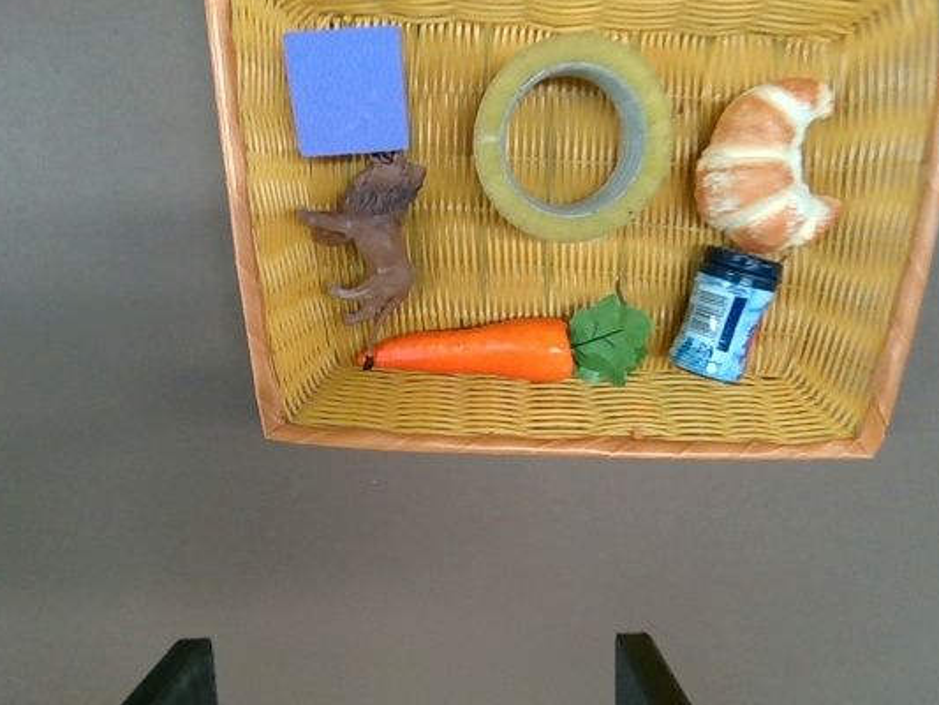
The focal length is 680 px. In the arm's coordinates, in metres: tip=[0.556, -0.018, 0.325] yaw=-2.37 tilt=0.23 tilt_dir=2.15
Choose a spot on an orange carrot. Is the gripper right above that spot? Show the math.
Orange carrot: pixel (522, 349)
Spot straight below the gripper: (460, 335)
Error right in the image: about 0.040 m
Error up in the image: about -0.007 m
Image right, in the arm's axes = (cos(yaw), sin(yaw)) = (cos(-2.37), sin(-2.37)) = (-0.717, -0.697)
Image up, in the arm's axes = (-sin(yaw), cos(yaw)) = (0.697, -0.717)
Move = error right * image right + error up * image up = 0.040 * (-0.717, -0.697) + (-0.007) * (0.697, -0.717) = (-0.034, -0.023) m
New position = tip + move = (0.556, -0.018) + (-0.034, -0.023) = (0.522, -0.041) m
Distance to move = sqrt((-0.034)^2 + (-0.023)^2) = 0.041 m
Lined up (within 0.02 m)? 0.041 >= 0.02, so no
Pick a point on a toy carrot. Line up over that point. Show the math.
Toy carrot: pixel (601, 346)
Spot straight below the gripper: (460, 335)
Error right in the image: about 0.091 m
Error up in the image: about -0.004 m
Image right, in the arm's axes = (cos(yaw), sin(yaw)) = (cos(-2.37), sin(-2.37)) = (-0.717, -0.697)
Image up, in the arm's axes = (-sin(yaw), cos(yaw)) = (0.697, -0.717)
Move = error right * image right + error up * image up = 0.091 * (-0.717, -0.697) + (-0.004) * (0.697, -0.717) = (-0.068, -0.061) m
New position = tip + move = (0.556, -0.018) + (-0.068, -0.061) = (0.488, -0.079) m
Distance to move = sqrt((-0.068)^2 + (-0.061)^2) = 0.091 m
Lined up to begin with (within 0.02 m)? 0.091 >= 0.02, so no
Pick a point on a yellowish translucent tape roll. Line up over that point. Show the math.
Yellowish translucent tape roll: pixel (592, 59)
Spot straight below the gripper: (460, 335)
Error right in the image: about 0.073 m
Error up in the image: about 0.160 m
Image right, in the arm's axes = (cos(yaw), sin(yaw)) = (cos(-2.37), sin(-2.37)) = (-0.717, -0.697)
Image up, in the arm's axes = (-sin(yaw), cos(yaw)) = (0.697, -0.717)
Move = error right * image right + error up * image up = 0.073 * (-0.717, -0.697) + 0.160 * (0.697, -0.717) = (0.059, -0.166) m
New position = tip + move = (0.556, -0.018) + (0.059, -0.166) = (0.615, -0.184) m
Distance to move = sqrt(0.059^2 + (-0.166)^2) = 0.176 m
Lined up to begin with (within 0.02 m)? 0.176 >= 0.02, so no
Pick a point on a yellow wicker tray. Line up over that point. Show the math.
Yellow wicker tray: pixel (883, 34)
Spot straight below the gripper: (460, 335)
Error right in the image: about 0.235 m
Error up in the image: about 0.173 m
Image right, in the arm's axes = (cos(yaw), sin(yaw)) = (cos(-2.37), sin(-2.37)) = (-0.717, -0.697)
Image up, in the arm's axes = (-sin(yaw), cos(yaw)) = (0.697, -0.717)
Move = error right * image right + error up * image up = 0.235 * (-0.717, -0.697) + 0.173 * (0.697, -0.717) = (-0.048, -0.288) m
New position = tip + move = (0.556, -0.018) + (-0.048, -0.288) = (0.508, -0.306) m
Distance to move = sqrt((-0.048)^2 + (-0.288)^2) = 0.292 m
Lined up to begin with (within 0.02 m)? 0.292 >= 0.02, so no
